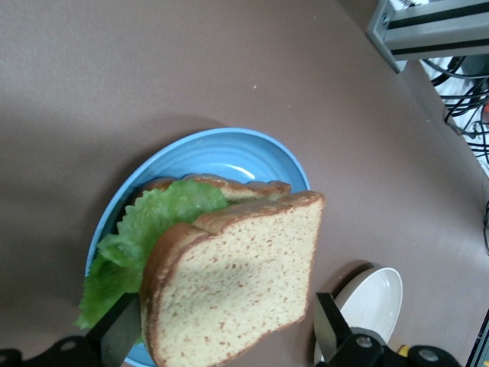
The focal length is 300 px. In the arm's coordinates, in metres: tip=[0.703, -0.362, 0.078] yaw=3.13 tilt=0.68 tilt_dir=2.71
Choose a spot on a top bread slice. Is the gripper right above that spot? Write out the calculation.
Top bread slice: pixel (237, 287)
Where the gripper would land: (223, 293)
Offset right in the image ≈ 0.009 m
Offset up in the image ≈ 0.000 m
Image right, in the arm's axes = (cos(yaw), sin(yaw)) = (cos(3.13), sin(3.13)) = (-1.000, 0.012)
Image up, in the arm's axes = (-sin(yaw), cos(yaw)) = (-0.012, -1.000)
Move = offset right × image right + offset up × image up = 0.009 × (-1.000, 0.012) + 0.000 × (-0.012, -1.000) = (-0.009, 0.000) m
Goal = tip + move = (0.703, -0.362) + (-0.009, 0.000) = (0.694, -0.362) m
Length of the move = √((-0.009)² + 0.000²) = 0.009 m
Lined up (within 0.02 m)? 0.009 < 0.02, so yes
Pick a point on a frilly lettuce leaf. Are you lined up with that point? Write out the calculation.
Frilly lettuce leaf: pixel (157, 225)
Where the gripper would land: (223, 293)
Offset right in the image ≈ -0.019 m
Offset up in the image ≈ 0.032 m
Image right, in the arm's axes = (cos(yaw), sin(yaw)) = (cos(3.13), sin(3.13)) = (-1.000, 0.012)
Image up, in the arm's axes = (-sin(yaw), cos(yaw)) = (-0.012, -1.000)
Move = offset right × image right + offset up × image up = -0.019 × (-1.000, 0.012) + 0.032 × (-0.012, -1.000) = (0.019, -0.032) m
Goal = tip + move = (0.703, -0.362) + (0.019, -0.032) = (0.722, -0.394) m
Length of the move = √(0.019² + (-0.032)²) = 0.037 m
Lined up (within 0.02 m)? 0.037 ≥ 0.02, so no
